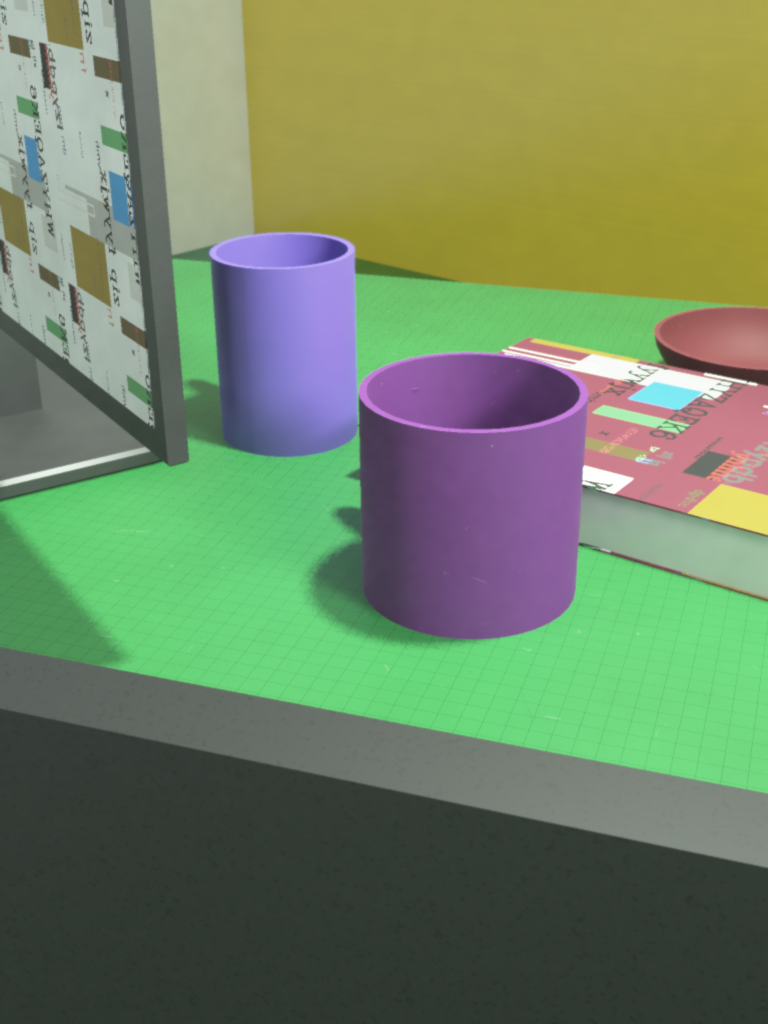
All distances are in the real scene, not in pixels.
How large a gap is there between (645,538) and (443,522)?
0.112 metres

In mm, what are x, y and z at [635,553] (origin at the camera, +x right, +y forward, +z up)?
(107, 536, -18)

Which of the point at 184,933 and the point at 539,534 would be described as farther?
the point at 539,534

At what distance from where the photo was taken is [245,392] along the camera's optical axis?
2.070 ft

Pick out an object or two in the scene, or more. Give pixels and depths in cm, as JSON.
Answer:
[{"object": "mug", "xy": [471, 493], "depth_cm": 45.5}]

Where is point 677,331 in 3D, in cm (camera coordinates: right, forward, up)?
(17.3, 74.3, 10.6)

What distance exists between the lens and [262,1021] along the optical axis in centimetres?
26.9

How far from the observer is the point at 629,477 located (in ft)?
1.785

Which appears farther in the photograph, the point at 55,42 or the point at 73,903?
the point at 55,42

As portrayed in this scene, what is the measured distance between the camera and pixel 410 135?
429.5 cm

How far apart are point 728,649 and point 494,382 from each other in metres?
0.144

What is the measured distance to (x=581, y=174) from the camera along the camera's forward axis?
388.9 centimetres

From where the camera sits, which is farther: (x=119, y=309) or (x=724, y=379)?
(x=724, y=379)

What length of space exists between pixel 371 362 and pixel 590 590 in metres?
0.298

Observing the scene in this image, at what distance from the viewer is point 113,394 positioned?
1.527 feet

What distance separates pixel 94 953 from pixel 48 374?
0.499 metres

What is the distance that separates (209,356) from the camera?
78.3 centimetres

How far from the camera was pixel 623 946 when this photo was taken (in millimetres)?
228
